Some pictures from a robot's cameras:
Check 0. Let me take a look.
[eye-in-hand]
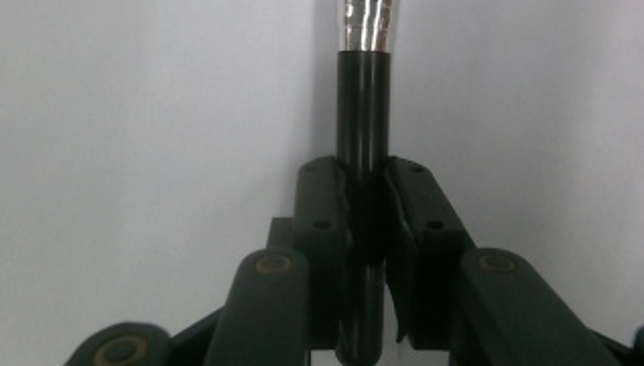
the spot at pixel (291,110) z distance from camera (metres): 0.103
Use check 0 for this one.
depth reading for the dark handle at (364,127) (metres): 0.086
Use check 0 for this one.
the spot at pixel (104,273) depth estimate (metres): 0.109
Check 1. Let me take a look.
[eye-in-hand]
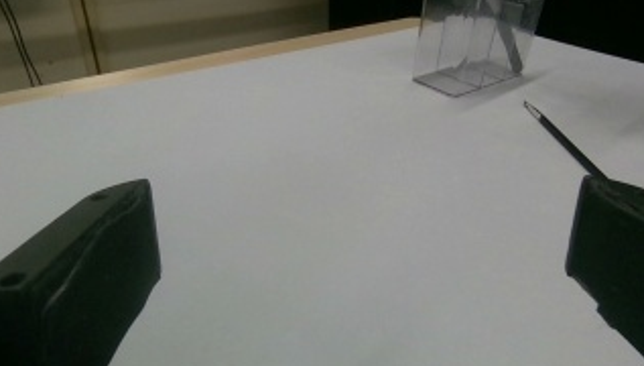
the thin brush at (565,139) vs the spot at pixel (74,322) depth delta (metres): 0.297
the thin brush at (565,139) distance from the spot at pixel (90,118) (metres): 0.391
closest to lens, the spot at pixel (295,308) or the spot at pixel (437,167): spot at pixel (295,308)
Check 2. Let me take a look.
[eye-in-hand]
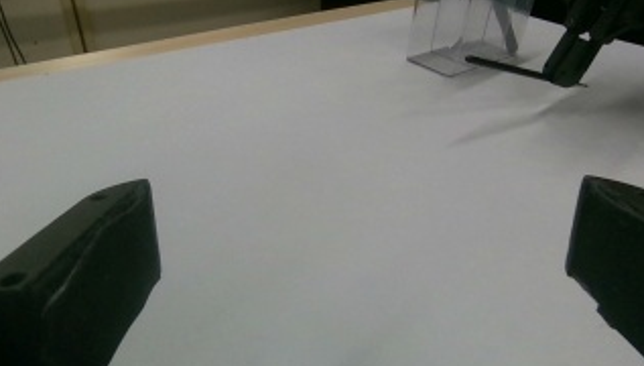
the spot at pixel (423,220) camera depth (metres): 0.253
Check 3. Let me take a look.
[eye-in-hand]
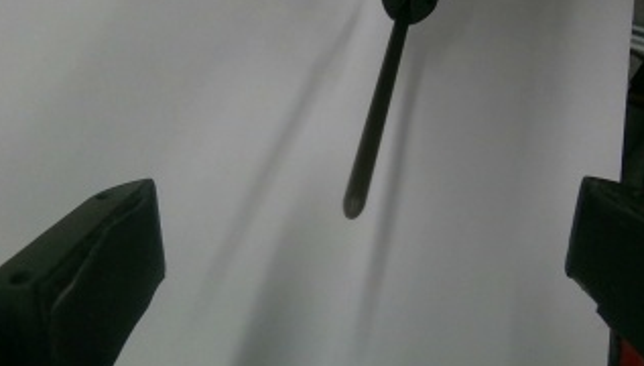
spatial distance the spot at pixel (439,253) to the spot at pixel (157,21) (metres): 0.176
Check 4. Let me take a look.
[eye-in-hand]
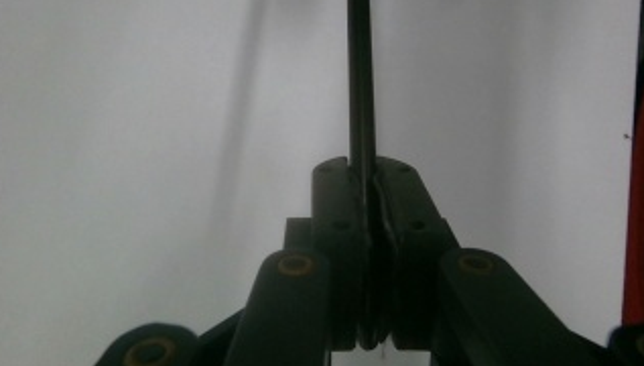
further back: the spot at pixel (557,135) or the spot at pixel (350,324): spot at pixel (557,135)
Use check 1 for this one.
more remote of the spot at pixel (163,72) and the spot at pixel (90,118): spot at pixel (163,72)
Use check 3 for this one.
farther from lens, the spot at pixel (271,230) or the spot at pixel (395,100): spot at pixel (395,100)
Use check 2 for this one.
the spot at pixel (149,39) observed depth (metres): 1.516
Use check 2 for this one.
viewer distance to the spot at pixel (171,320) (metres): 0.190
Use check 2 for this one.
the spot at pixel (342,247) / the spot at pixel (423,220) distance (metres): 0.053
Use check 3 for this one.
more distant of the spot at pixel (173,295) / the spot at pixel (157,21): spot at pixel (157,21)
